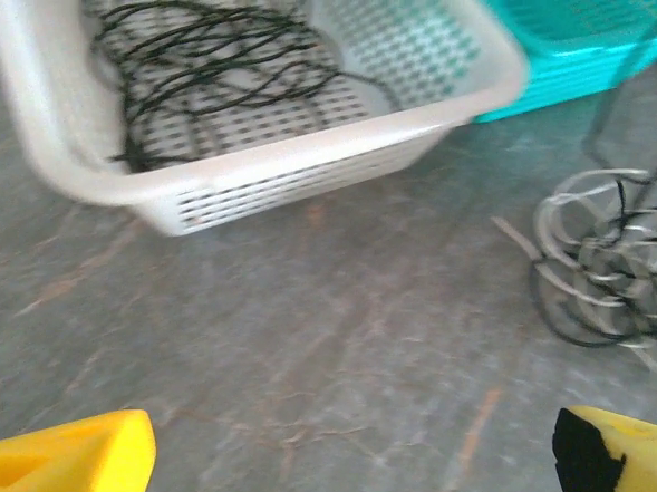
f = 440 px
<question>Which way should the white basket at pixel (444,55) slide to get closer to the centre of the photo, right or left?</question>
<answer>left</answer>
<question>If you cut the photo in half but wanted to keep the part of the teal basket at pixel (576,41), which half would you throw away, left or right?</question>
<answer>left</answer>
